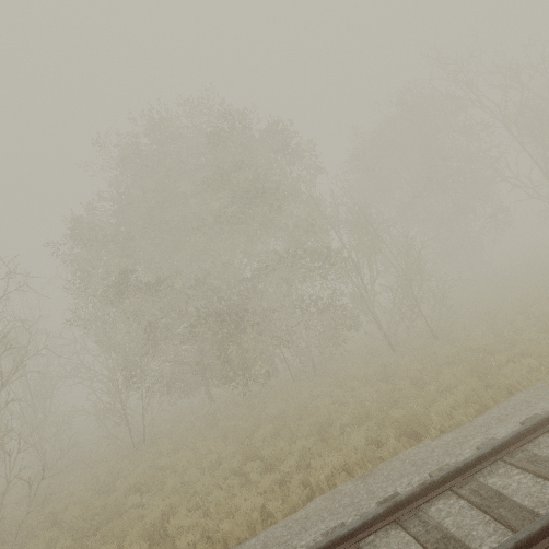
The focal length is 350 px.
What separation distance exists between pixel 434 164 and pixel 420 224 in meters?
10.6

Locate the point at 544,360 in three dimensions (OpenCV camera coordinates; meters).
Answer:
(7.26, 2.26, 10.02)

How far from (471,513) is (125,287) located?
43.4 feet

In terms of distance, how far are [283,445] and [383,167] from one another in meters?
26.1

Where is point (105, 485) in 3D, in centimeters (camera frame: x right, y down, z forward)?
(-591, 724, 1258)

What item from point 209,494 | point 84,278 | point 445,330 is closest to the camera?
point 209,494

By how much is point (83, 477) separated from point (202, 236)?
39.6ft

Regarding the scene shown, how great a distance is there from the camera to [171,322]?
16480 millimetres

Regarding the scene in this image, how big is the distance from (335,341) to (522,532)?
14304mm

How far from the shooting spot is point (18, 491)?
17556 mm

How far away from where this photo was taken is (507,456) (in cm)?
580

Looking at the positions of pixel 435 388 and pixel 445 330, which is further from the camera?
pixel 445 330

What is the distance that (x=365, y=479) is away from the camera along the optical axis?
7.06 m

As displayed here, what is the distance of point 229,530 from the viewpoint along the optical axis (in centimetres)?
706

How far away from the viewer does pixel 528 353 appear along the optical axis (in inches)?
410

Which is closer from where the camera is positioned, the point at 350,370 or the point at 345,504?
the point at 345,504

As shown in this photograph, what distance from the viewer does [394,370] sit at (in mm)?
14414

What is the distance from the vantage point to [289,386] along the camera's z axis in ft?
56.0

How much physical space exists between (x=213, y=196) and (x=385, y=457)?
12.1 meters

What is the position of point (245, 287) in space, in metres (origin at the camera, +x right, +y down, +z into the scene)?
(-1.49, 0.55, 17.39)

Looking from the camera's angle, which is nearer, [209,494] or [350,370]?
[209,494]

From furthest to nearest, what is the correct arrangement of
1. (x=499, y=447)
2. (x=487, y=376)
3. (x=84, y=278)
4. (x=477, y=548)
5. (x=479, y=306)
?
(x=479, y=306) > (x=84, y=278) > (x=487, y=376) > (x=499, y=447) > (x=477, y=548)
